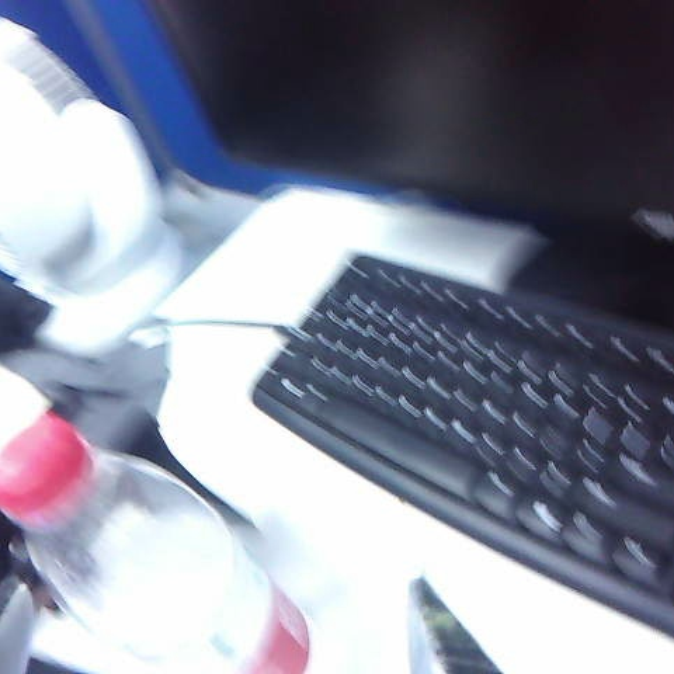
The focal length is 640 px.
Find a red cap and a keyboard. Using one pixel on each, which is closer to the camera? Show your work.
Red cap: pixel (41, 466), depth ≈ 20.0 cm
Keyboard: pixel (544, 424), depth ≈ 35.8 cm
Comparison: 20.0 < 35.8
Closer to the camera: red cap
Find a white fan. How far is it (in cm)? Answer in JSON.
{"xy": [38, 172], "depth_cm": 54.8}
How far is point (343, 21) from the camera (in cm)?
30.9
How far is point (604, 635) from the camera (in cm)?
30.6
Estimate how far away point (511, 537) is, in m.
0.338
